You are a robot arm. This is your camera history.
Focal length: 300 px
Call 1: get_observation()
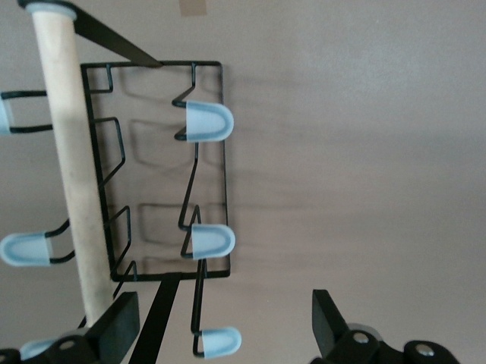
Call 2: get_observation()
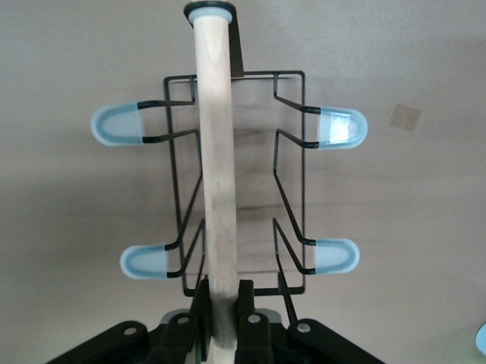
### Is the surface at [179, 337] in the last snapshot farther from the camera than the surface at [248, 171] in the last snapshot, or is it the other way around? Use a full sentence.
Between the surface at [179, 337] in the last snapshot and the surface at [248, 171] in the last snapshot, the object deeper in the scene is the surface at [248, 171] in the last snapshot.

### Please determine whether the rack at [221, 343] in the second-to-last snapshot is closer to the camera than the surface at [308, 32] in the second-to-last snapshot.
Yes.

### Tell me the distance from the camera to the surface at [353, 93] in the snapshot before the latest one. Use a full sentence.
The range from the camera to the surface at [353, 93] in the snapshot before the latest one is 29.6 centimeters.

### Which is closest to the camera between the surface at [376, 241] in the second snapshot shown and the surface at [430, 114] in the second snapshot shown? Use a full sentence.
From the camera's viewpoint, the closer of the surface at [376, 241] in the second snapshot shown and the surface at [430, 114] in the second snapshot shown is the surface at [430, 114] in the second snapshot shown.

